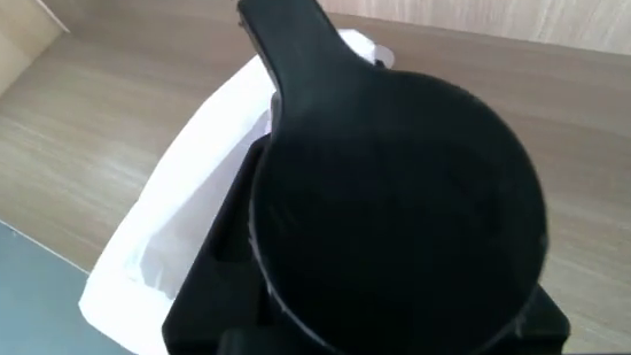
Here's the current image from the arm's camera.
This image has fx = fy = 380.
[request] Does the spot at pixel x=73, y=233 sit beyond the 700 mm mark from the camera? Answer yes or no.
[reply] no
[request] Does the spot at pixel x=625, y=200 sit beyond the 600 mm mark from the camera? Answer yes or no.
[reply] no
[request] Does the spot at pixel x=20, y=192 sit beyond the 200 mm mark from the camera? Answer yes or no.
[reply] yes
